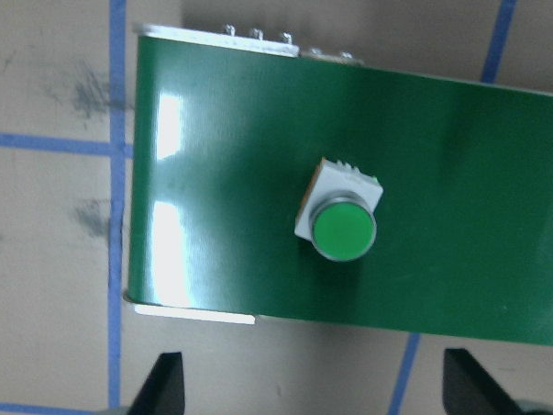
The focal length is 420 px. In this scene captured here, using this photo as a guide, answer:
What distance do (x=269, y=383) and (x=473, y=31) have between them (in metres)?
0.307

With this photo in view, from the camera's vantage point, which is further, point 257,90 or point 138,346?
point 138,346

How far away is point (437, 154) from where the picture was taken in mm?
224

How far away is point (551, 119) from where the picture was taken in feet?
0.721

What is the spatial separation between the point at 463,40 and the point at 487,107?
3.18 inches

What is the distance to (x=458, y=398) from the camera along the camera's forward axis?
0.433ft

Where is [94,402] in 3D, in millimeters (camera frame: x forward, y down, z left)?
(363, 166, 156)

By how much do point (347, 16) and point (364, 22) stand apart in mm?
12

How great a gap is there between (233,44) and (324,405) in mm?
305

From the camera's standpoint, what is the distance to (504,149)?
224 millimetres

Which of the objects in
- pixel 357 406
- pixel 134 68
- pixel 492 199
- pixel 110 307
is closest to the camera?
pixel 492 199

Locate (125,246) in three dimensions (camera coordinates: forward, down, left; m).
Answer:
(0.316, 0.029, 0.112)

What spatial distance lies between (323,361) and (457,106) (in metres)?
0.232

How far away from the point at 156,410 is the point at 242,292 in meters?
0.136

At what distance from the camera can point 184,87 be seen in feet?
0.695

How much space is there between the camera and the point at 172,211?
232 millimetres

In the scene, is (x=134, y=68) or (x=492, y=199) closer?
(x=492, y=199)

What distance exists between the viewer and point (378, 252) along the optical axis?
0.794 ft

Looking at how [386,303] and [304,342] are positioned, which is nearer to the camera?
[386,303]

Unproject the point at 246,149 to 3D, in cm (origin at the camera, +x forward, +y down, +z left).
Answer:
(22.2, -3.1, 1.6)

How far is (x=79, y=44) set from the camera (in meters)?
0.270

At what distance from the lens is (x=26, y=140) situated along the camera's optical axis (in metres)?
0.289

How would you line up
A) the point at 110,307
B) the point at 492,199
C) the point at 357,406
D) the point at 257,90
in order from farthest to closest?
the point at 357,406, the point at 110,307, the point at 492,199, the point at 257,90
